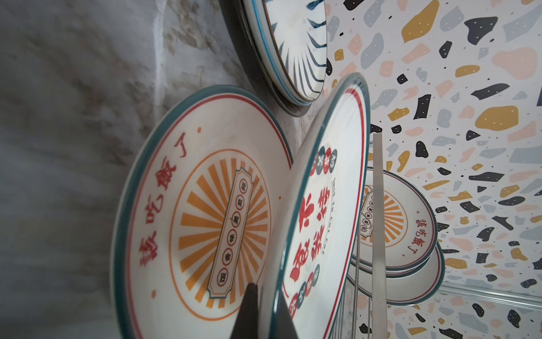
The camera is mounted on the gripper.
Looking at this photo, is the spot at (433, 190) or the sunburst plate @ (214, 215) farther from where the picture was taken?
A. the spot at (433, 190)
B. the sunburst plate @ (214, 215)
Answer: A. the spot at (433, 190)
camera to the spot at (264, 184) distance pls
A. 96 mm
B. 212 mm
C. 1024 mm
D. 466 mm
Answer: B. 212 mm
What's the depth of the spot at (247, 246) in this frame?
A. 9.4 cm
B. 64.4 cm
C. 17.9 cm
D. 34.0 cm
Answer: C. 17.9 cm
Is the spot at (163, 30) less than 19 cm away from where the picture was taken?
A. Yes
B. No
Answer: A. Yes
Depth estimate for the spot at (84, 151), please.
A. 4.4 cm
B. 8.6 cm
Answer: B. 8.6 cm
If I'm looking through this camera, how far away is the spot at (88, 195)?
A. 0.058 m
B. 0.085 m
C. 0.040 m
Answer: B. 0.085 m
